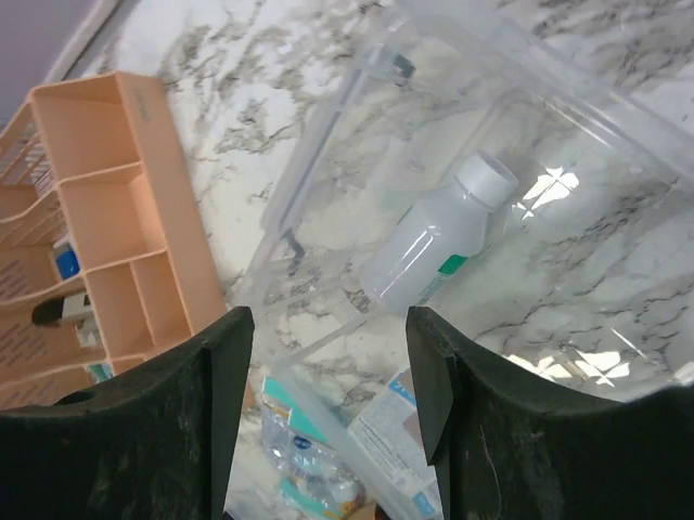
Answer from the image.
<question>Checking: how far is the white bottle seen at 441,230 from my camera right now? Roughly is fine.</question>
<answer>About 22 cm</answer>
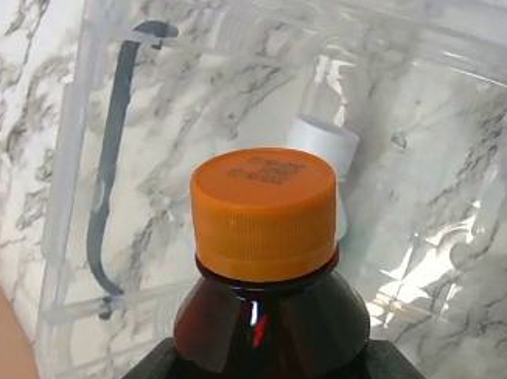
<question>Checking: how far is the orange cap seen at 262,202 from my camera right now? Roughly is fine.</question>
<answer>About 11 cm</answer>
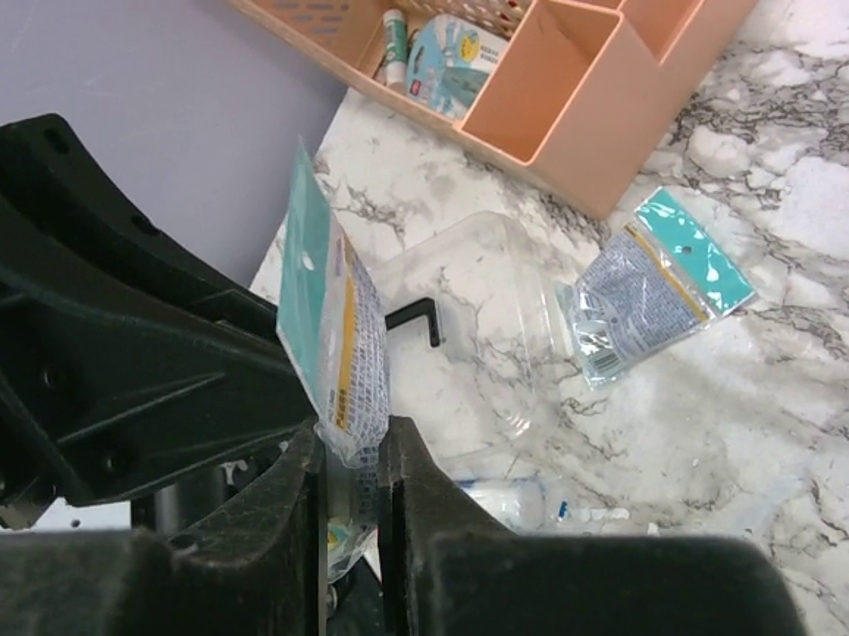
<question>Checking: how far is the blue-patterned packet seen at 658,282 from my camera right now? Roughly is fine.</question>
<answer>About 32 cm</answer>
